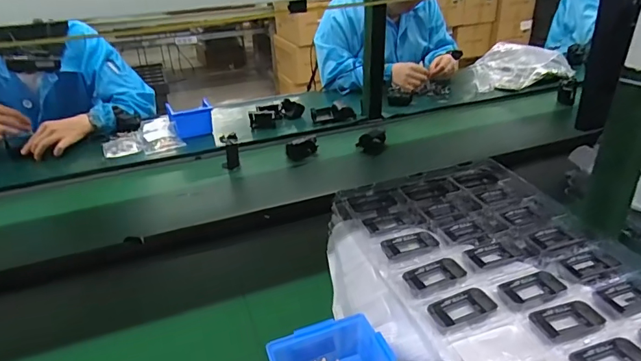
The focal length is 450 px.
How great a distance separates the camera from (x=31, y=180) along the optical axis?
1.071 meters

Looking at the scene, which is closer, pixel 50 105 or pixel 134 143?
pixel 134 143

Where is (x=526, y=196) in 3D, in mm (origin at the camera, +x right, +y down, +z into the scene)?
(328, 25, 724)

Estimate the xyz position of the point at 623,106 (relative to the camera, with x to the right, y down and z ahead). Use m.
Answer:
(0.369, -0.090, 0.554)

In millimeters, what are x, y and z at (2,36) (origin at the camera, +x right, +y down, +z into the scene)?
(-674, -306, 964)

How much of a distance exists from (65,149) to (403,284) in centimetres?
91.5

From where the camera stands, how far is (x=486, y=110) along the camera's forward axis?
56.34 inches

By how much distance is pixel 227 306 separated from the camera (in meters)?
0.813

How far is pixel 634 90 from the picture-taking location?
54.0cm

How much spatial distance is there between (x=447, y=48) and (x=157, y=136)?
1.012 m

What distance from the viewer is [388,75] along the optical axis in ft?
4.580

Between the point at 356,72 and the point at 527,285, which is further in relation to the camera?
the point at 356,72

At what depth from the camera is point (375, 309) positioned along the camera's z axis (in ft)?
1.867

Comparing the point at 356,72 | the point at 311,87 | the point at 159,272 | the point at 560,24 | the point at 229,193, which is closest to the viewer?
the point at 159,272

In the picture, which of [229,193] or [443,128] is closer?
[229,193]

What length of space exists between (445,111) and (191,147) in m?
0.816

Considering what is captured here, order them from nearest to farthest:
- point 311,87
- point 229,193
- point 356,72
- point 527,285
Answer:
point 527,285 → point 229,193 → point 356,72 → point 311,87

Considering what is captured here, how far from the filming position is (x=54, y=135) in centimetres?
106.2

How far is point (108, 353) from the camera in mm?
701

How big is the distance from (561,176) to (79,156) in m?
1.084

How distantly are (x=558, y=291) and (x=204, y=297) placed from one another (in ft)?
1.851

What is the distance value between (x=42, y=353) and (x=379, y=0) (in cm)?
96.2

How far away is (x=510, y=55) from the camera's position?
149.9 centimetres
